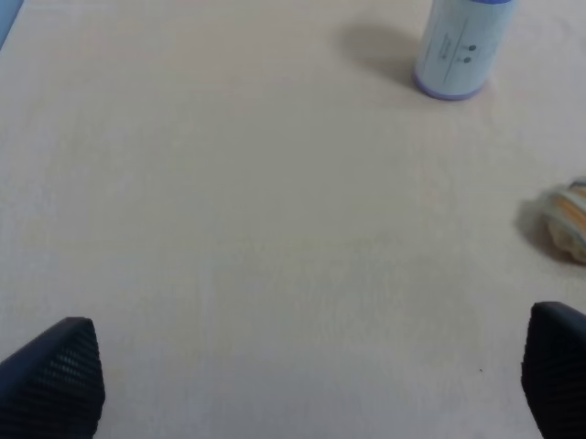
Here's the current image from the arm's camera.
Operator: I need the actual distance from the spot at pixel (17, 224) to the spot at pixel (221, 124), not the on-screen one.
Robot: roughly 17.6 centimeters
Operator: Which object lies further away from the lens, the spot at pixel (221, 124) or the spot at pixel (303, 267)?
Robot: the spot at pixel (221, 124)
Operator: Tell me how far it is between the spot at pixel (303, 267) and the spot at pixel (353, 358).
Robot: roughly 7.4 centimeters
